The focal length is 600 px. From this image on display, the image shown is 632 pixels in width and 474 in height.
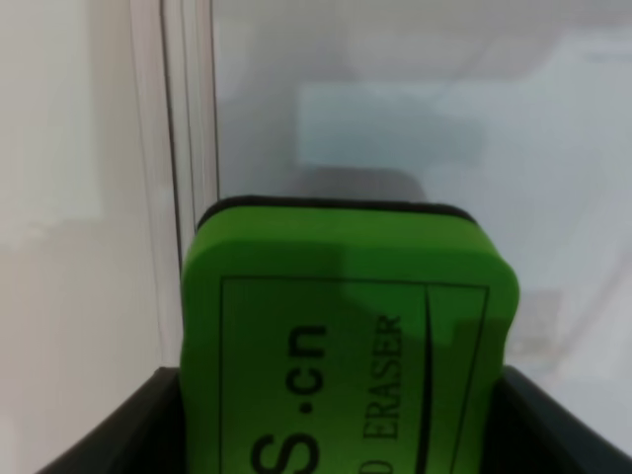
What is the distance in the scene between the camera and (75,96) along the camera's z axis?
0.504ft

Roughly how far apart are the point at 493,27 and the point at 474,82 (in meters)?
0.01

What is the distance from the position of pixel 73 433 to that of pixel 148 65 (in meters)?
0.13

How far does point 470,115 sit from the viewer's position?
0.523ft

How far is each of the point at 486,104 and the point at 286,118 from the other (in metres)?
0.05

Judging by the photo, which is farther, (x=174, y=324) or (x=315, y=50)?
(x=174, y=324)

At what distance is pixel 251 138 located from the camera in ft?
0.52

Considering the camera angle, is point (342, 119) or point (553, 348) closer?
point (342, 119)

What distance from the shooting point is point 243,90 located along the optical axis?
0.15 m

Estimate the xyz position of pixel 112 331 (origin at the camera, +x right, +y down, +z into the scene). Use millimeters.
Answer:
(-63, 30, 189)

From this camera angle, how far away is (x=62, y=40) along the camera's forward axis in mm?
147

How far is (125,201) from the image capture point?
0.551ft

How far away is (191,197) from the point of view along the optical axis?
0.17 m

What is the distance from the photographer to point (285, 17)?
0.15 meters

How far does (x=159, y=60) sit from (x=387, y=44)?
0.06m

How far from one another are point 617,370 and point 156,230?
157mm

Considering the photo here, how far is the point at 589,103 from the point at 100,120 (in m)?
0.13

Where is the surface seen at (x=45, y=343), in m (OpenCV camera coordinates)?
(-0.084, 0.034, 0.190)

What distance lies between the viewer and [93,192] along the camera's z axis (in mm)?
166

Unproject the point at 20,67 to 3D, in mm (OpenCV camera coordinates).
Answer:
(-73, -41, 150)

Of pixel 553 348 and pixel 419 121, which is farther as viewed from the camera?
pixel 553 348
